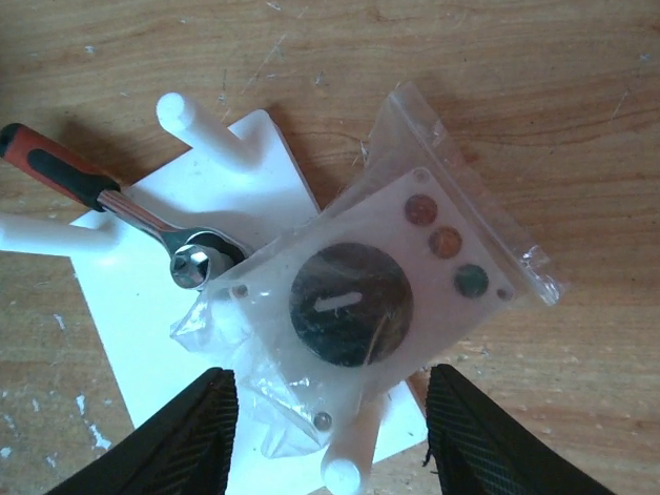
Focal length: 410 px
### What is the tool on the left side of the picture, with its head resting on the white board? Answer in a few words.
a ratchet wrench

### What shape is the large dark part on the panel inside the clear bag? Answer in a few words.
round, like a disc

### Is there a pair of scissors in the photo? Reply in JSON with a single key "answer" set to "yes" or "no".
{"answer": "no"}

### Which of the plate at (354, 300) and the red-handled ratchet at (58, 168) is at the greater distance from the camera?
the red-handled ratchet

